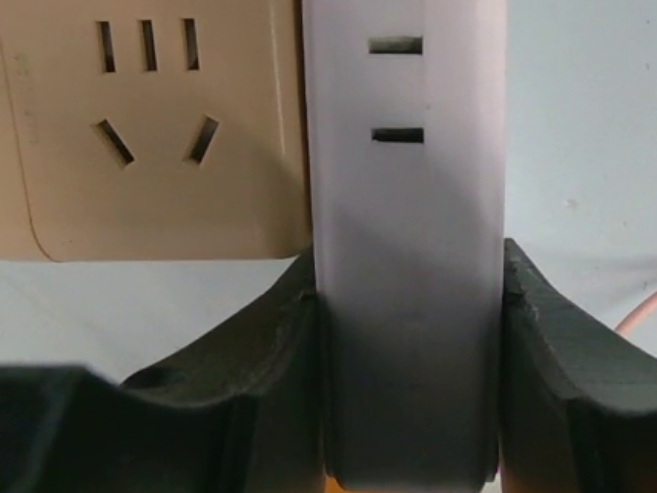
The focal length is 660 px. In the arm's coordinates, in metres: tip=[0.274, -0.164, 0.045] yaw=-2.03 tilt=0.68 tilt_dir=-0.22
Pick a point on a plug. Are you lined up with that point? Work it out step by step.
Plug: pixel (108, 19)
Going straight down, the gripper lands at: (419, 257)
Gap right in the image ~ -0.032 m
Gap up in the image ~ 0.052 m
Image right, in the arm's axes = (cos(yaw), sin(yaw)) = (cos(-2.03), sin(-2.03)) = (-0.443, -0.896)
Image up, in the arm's axes = (-sin(yaw), cos(yaw)) = (0.896, -0.443)
Move = gap right * image right + gap up * image up = -0.032 * (-0.443, -0.896) + 0.052 * (0.896, -0.443) = (0.061, 0.006) m
New position = tip + move = (0.274, -0.164) + (0.061, 0.006) = (0.335, -0.158) m
Distance to move = sqrt(0.061**2 + 0.006**2) = 0.061 m
Lined up (within 0.02 m)? 0.061 >= 0.02, so no
